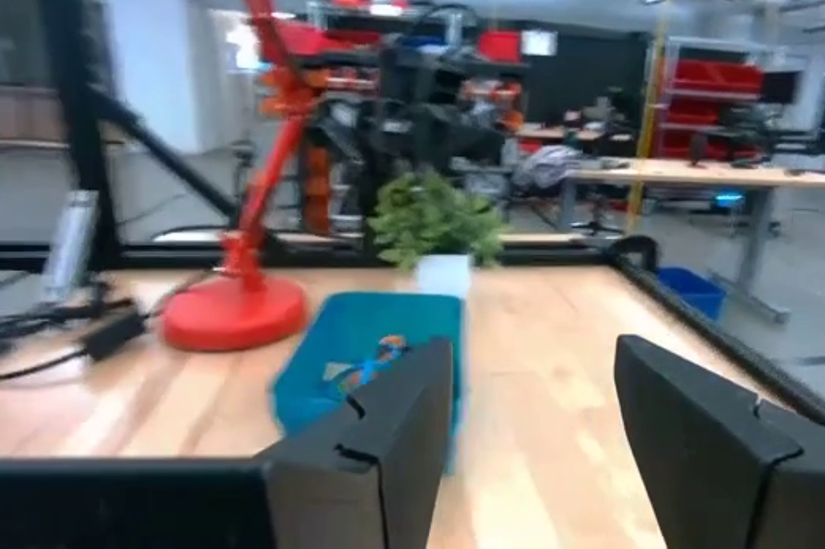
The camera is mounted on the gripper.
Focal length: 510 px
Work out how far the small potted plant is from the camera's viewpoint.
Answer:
22.7 inches
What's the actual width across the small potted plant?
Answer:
4.1 inches
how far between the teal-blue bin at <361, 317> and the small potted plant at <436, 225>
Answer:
5.6 inches
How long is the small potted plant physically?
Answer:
6.3 inches
